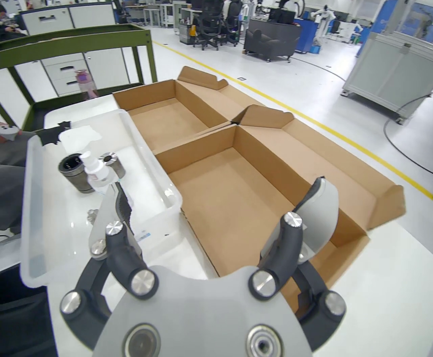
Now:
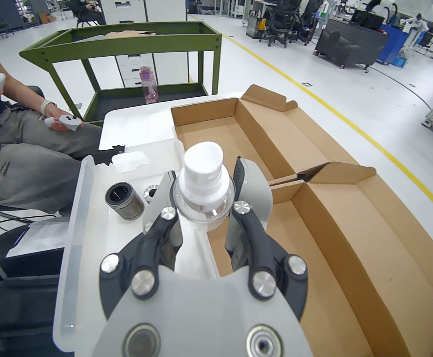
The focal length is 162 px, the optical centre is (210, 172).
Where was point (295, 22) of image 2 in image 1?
[222, 26]
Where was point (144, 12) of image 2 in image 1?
[71, 24]
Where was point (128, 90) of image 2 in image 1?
[65, 99]
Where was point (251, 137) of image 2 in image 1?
[192, 109]
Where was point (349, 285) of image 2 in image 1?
[287, 187]
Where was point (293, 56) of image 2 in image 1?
[226, 57]
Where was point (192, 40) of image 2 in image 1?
[123, 37]
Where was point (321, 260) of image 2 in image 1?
[264, 180]
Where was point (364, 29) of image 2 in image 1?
[280, 25]
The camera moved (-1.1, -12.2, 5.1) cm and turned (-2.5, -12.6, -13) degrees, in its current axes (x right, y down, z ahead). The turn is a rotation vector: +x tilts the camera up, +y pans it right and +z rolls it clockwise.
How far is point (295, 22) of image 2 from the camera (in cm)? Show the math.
In image 1: (222, 26)
Lens distortion: too large to triangulate
Depth: about 317.6 cm
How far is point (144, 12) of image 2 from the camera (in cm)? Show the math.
In image 1: (71, 24)
Lens distortion: too large to triangulate
Depth: about 124.5 cm
